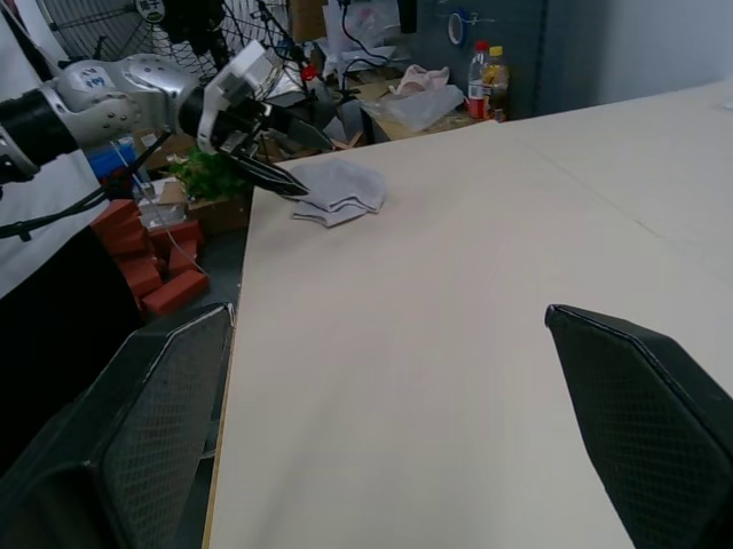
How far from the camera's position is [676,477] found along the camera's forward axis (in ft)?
0.207

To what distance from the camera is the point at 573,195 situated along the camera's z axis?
1.545 ft

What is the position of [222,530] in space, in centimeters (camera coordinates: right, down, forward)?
(-7.6, 13.7, 23.4)

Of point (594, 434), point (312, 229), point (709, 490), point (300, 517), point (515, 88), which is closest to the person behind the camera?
point (709, 490)

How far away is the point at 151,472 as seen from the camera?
63 mm

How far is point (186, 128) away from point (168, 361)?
39.8cm

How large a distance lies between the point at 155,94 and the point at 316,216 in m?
0.201

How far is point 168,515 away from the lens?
0.069m

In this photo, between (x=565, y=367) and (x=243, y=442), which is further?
(x=243, y=442)

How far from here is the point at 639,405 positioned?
0.232 feet

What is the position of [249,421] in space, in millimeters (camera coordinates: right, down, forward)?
(-77, 98, 292)

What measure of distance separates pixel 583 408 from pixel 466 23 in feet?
3.616

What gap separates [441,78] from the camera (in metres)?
1.142

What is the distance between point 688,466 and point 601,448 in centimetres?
2.2

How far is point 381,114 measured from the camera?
1.080m

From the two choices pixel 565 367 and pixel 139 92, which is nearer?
pixel 565 367

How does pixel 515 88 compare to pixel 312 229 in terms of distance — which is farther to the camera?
pixel 515 88

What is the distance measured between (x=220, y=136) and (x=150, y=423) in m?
0.392

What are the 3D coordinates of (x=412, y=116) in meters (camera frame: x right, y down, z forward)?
(0.106, -0.356, 1.028)

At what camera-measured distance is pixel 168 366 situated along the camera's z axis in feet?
0.230

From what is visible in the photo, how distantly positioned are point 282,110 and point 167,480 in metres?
0.433

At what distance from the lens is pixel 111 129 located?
388mm

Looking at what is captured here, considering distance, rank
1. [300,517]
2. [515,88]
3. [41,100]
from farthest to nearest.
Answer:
1. [515,88]
2. [41,100]
3. [300,517]
